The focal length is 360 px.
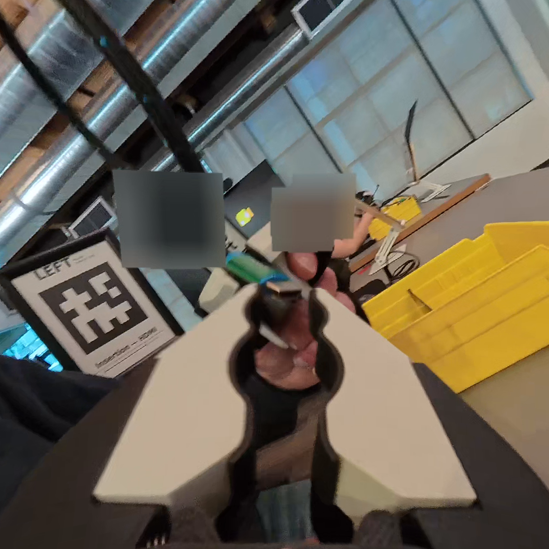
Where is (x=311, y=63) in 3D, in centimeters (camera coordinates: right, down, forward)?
(47.8, -259.5, 509.4)

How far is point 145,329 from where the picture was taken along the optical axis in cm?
80.7

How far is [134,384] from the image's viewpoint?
0.084 metres

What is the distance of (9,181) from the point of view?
13.304 ft

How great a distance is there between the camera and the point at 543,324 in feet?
1.174

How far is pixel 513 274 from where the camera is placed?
351 millimetres

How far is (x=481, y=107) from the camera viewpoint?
4735 mm

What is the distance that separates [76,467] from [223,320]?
0.054m

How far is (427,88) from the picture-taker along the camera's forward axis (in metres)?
4.846

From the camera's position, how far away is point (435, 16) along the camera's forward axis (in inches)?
187.16

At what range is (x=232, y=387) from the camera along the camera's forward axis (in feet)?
0.272

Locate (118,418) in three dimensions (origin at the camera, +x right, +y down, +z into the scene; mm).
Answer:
(-33, 32, 74)

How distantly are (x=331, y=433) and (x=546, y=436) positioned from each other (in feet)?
0.979

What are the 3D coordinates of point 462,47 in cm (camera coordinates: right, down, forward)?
(224.2, -261.5, 473.0)
